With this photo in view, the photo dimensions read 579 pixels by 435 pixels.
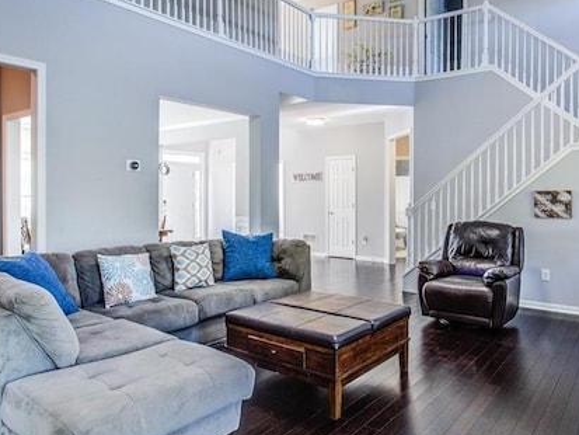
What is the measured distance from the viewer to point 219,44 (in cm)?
542

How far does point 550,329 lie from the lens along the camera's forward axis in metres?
4.23

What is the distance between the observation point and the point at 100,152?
14.3ft

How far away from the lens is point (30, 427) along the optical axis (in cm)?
184

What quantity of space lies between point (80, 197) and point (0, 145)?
4.23 ft

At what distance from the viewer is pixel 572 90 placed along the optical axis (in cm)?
543

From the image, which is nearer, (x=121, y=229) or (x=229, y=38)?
(x=121, y=229)

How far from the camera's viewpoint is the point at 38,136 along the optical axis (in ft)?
12.9

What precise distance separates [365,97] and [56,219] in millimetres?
4630

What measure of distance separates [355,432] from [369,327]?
633 millimetres

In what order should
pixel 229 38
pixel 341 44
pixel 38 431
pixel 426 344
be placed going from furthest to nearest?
pixel 341 44
pixel 229 38
pixel 426 344
pixel 38 431

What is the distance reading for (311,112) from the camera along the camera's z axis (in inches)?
306

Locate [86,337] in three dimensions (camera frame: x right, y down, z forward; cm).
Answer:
(-117, 70, 272)

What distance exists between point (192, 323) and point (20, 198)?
250 cm

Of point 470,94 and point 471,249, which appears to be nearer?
point 471,249

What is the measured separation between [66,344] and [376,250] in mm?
7253

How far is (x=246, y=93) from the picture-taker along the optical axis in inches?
227

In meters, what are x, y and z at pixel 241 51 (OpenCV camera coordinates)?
(-0.58, -2.06, 5.71)

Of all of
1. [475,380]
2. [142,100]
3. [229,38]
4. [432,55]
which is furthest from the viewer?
[432,55]

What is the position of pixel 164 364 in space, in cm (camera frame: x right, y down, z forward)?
(-59, 70, 222)

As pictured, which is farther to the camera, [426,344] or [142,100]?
[142,100]

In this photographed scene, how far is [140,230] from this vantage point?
471 cm

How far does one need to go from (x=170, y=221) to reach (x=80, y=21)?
20.5 ft
